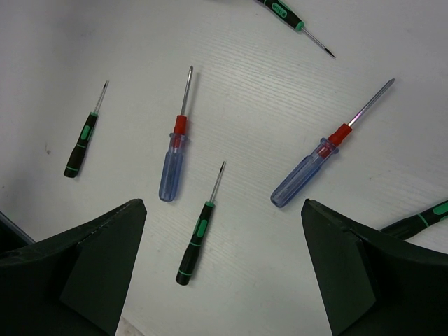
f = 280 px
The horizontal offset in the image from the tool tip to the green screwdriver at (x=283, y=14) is 6.3 cm right.
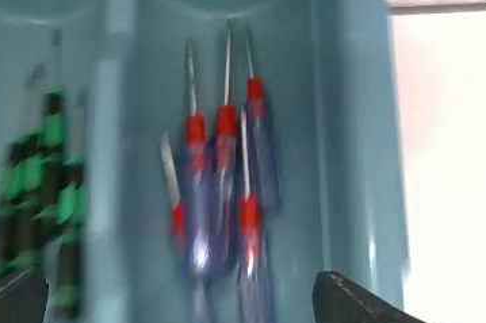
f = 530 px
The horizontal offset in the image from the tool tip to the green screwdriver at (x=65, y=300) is 6.8 cm left.
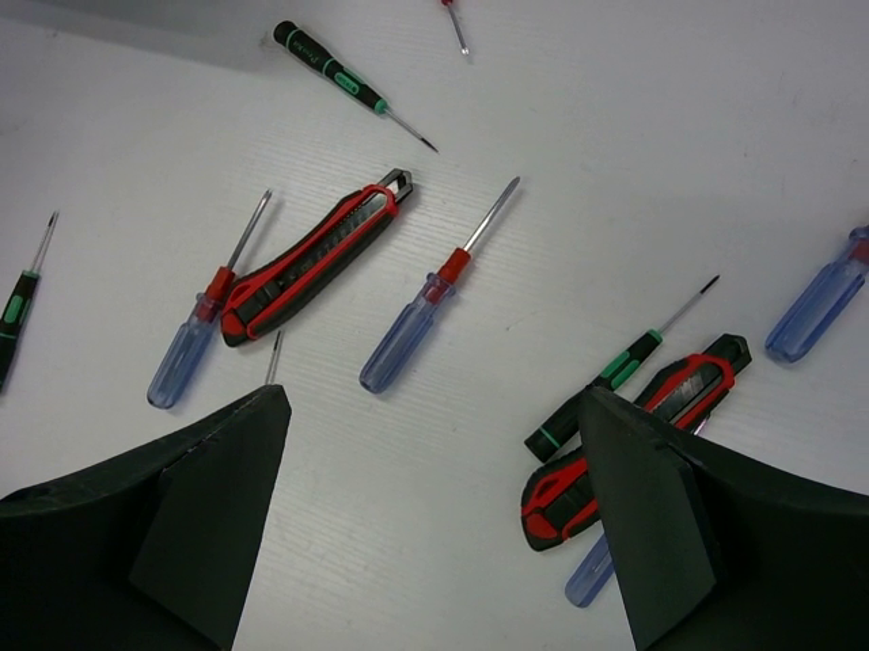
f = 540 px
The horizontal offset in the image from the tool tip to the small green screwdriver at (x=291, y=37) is 9.7 cm left.
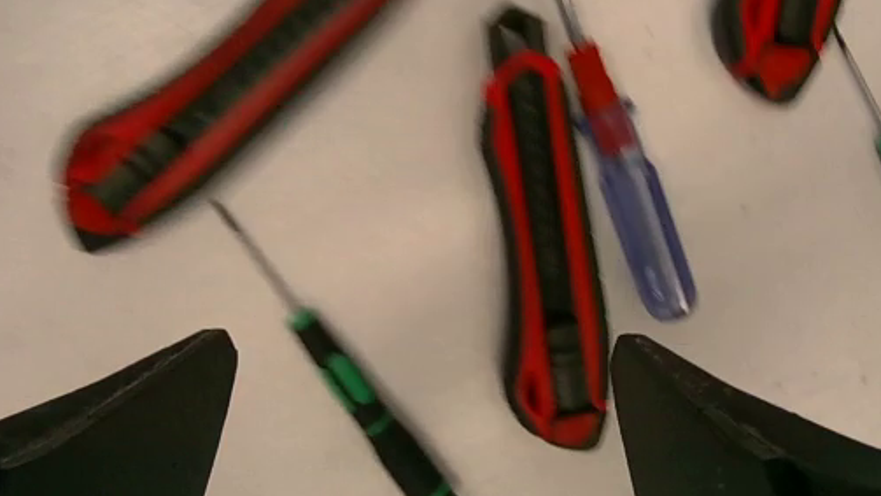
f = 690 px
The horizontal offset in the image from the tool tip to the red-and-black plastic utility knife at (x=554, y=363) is 4.4 cm right.
